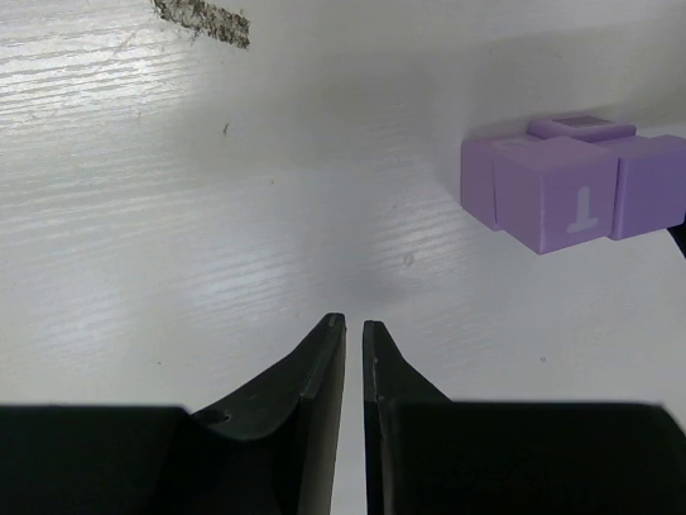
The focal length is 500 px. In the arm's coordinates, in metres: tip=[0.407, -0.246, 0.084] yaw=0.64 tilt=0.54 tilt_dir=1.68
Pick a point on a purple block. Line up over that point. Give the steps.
Purple block: at (586, 128)
Where the gripper would land: (311, 247)
Offset right in the picture ≈ 0.102 m
Offset up in the picture ≈ 0.049 m
Picture right, in the arm's axes = (cos(yaw), sin(yaw)) = (cos(0.64), sin(0.64)) = (0.802, 0.597)
Picture up, in the arm's axes = (-sin(yaw), cos(yaw)) = (-0.597, 0.802)
Move = offset right × picture right + offset up × picture up = 0.102 × (0.802, 0.597) + 0.049 × (-0.597, 0.802) = (0.053, 0.100) m
Goal = tip + move = (0.407, -0.246) + (0.053, 0.100) = (0.460, -0.146) m
Length of the move = √(0.053² + 0.100²) = 0.113 m
Lined up before the move (within 0.02 m)? 0.113 ≥ 0.02, so no
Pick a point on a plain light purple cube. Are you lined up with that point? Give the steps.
Plain light purple cube: at (656, 166)
Where the gripper would land: (311, 247)
Offset right in the picture ≈ 0.105 m
Offset up in the picture ≈ 0.041 m
Picture right, in the arm's axes = (cos(yaw), sin(yaw)) = (cos(0.64), sin(0.64)) = (0.802, 0.597)
Picture up, in the arm's axes = (-sin(yaw), cos(yaw)) = (-0.597, 0.802)
Move = offset right × picture right + offset up × picture up = 0.105 × (0.802, 0.597) + 0.041 × (-0.597, 0.802) = (0.060, 0.096) m
Goal = tip + move = (0.407, -0.246) + (0.060, 0.096) = (0.467, -0.150) m
Length of the move = √(0.060² + 0.096²) = 0.113 m
Lined up (within 0.02 m)? 0.113 ≥ 0.02, so no
